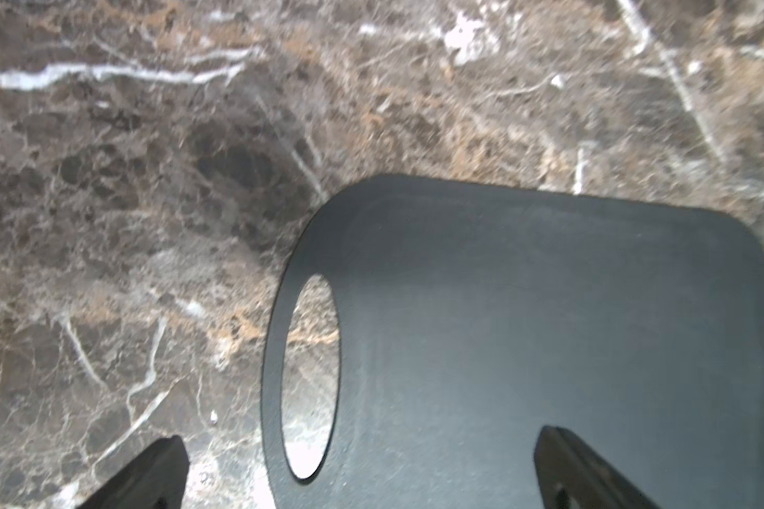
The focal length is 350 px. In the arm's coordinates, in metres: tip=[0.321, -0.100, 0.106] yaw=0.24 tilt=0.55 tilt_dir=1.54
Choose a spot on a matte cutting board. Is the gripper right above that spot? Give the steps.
Matte cutting board: at (527, 309)
Spot straight below the gripper: (322, 365)
Error right in the image ≈ 0.121 m
Error up in the image ≈ 0.027 m
Image right, in the arm's axes = (cos(yaw), sin(yaw)) = (cos(0.24), sin(0.24)) = (0.971, 0.238)
Image up, in the arm's axes = (-sin(yaw), cos(yaw)) = (-0.238, 0.971)
Move = error right × image right + error up × image up = 0.121 × (0.971, 0.238) + 0.027 × (-0.238, 0.971) = (0.111, 0.055) m
Goal = tip + move = (0.321, -0.100) + (0.111, 0.055) = (0.432, -0.045) m
Distance to move = √(0.111² + 0.055²) = 0.124 m
Lined up (within 0.02 m)? 0.124 ≥ 0.02, so no
